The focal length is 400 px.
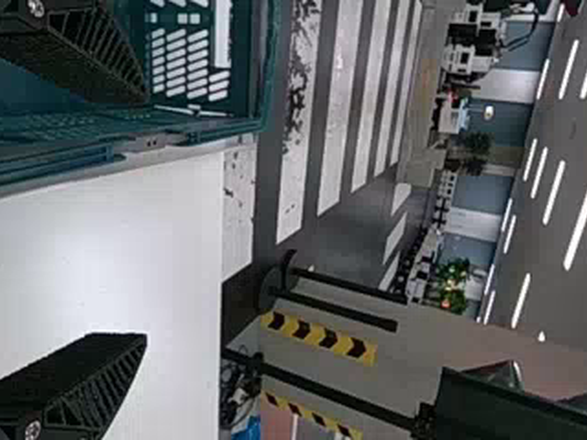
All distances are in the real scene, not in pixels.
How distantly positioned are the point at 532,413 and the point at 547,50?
14468mm

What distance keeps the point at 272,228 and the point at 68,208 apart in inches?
87.89

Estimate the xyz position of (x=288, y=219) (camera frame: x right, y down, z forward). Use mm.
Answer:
(-32, -7, 2812)

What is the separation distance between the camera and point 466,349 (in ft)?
8.505

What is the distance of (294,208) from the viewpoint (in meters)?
2.859

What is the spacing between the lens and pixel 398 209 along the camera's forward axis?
24.658 feet

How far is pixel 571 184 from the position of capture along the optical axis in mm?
6470

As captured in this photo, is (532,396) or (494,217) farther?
(494,217)

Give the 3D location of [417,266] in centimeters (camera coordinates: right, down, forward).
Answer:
(310.2, 117.2, 994.0)

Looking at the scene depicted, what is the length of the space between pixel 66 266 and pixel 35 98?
16.5cm

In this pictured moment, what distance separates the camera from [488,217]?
46.024ft

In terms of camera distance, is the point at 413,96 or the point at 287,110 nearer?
the point at 287,110

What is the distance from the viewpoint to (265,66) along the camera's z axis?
36.7cm

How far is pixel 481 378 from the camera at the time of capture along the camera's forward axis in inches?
63.27

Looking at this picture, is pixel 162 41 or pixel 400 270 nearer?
pixel 162 41

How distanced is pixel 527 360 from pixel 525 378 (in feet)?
0.688

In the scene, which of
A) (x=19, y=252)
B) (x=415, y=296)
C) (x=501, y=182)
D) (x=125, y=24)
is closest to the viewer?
(x=19, y=252)

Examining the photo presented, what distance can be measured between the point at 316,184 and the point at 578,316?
389.4 cm

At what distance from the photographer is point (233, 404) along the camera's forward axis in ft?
8.305

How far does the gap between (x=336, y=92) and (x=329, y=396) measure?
2285 millimetres

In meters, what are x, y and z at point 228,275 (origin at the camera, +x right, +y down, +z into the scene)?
(-0.362, 0.312, 2.224)

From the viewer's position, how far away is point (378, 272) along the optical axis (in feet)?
22.936

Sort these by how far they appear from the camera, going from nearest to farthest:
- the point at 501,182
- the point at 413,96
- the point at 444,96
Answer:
the point at 413,96, the point at 444,96, the point at 501,182
